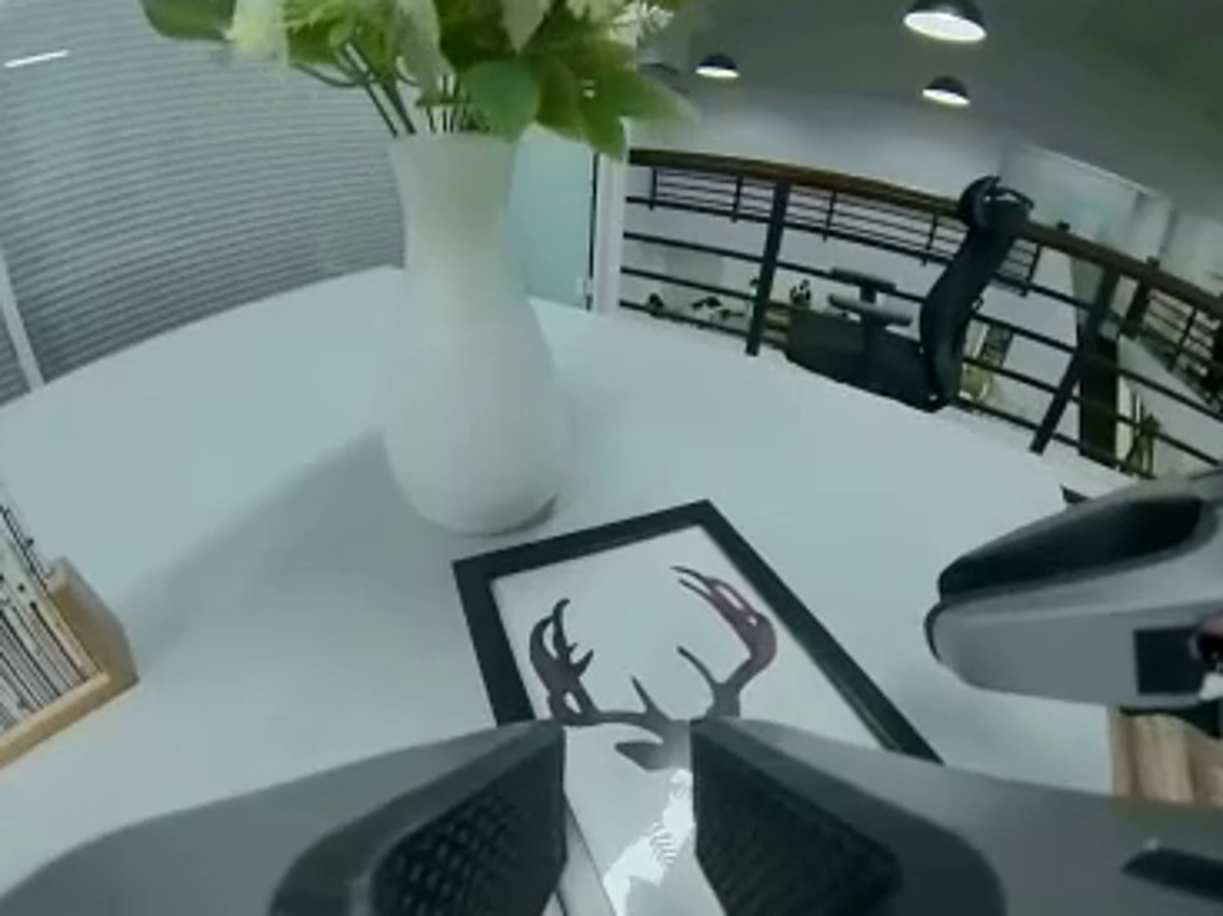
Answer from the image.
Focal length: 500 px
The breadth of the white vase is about 70 mm.
